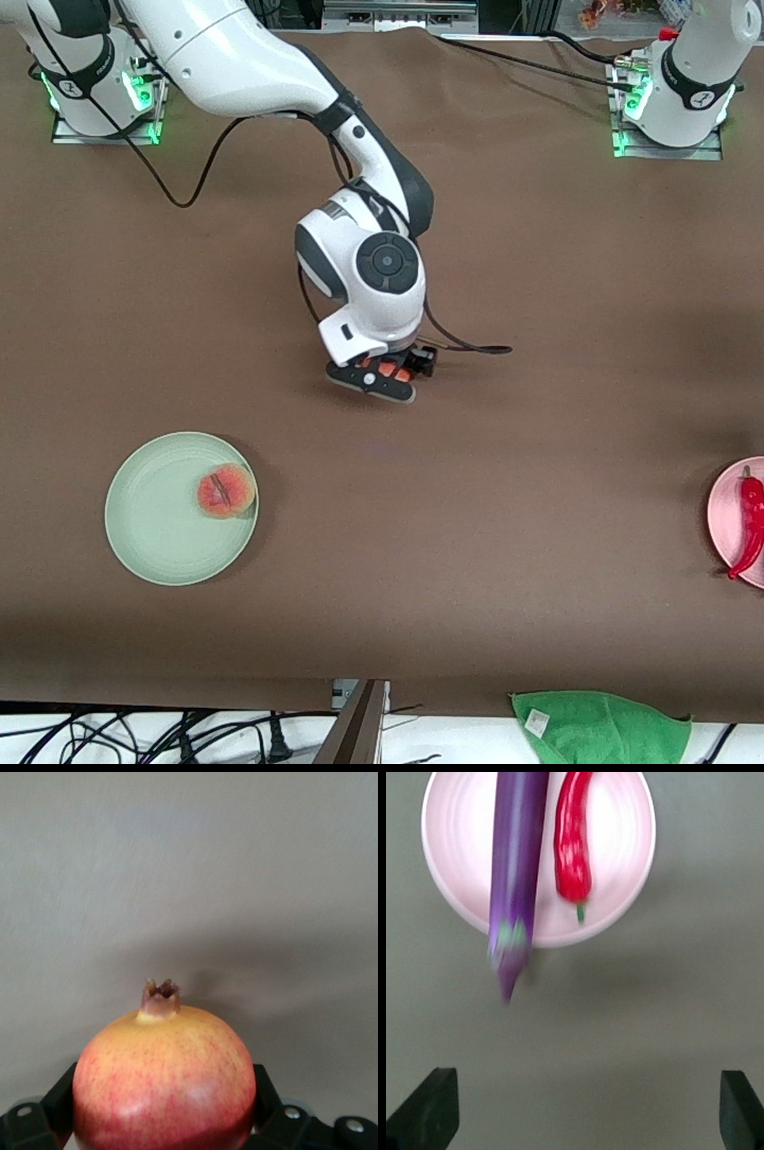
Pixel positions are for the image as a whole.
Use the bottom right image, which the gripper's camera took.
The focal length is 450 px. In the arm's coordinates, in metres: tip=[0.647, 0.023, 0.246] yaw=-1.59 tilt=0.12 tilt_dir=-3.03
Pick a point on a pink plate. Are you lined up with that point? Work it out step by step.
Pink plate: at (455, 877)
Where the gripper would land: (603, 926)
Gap right in the image ≈ -0.129 m
Gap up in the image ≈ 0.046 m
Image right, in the arm's axes = (cos(yaw), sin(yaw)) = (cos(-1.59), sin(-1.59)) = (-0.019, -1.000)
Image up, in the arm's axes = (-sin(yaw), cos(yaw)) = (1.000, -0.019)
Move = gap right · image right + gap up · image up = -0.129 · (-0.019, -1.000) + 0.046 · (1.000, -0.019) = (0.048, 0.128) m
Goal = tip + move = (0.647, 0.023) + (0.048, 0.128) = (0.695, 0.151) m
Distance to move = √(0.048² + 0.128²) = 0.137 m
Lined up (within 0.02 m)? 0.137 ≥ 0.02, so no
